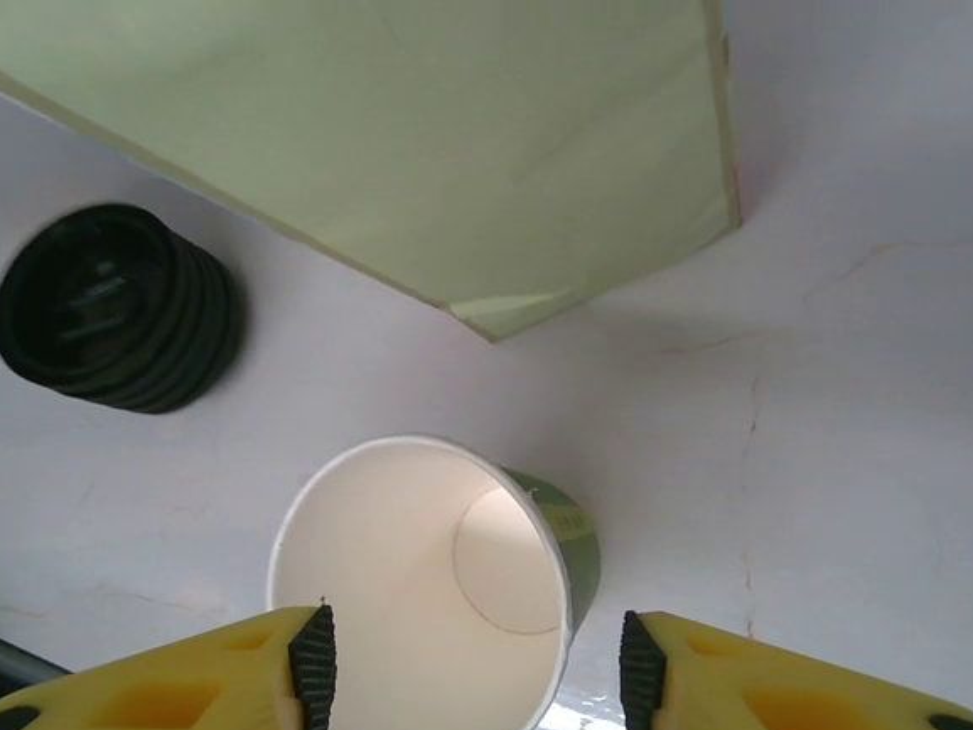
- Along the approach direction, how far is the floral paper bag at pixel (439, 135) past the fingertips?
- 7.1 cm
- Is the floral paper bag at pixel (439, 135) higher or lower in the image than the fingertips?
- higher
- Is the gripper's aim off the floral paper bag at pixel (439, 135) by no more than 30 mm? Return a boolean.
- false
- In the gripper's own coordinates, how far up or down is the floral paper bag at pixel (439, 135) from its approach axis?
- up: 6.1 cm
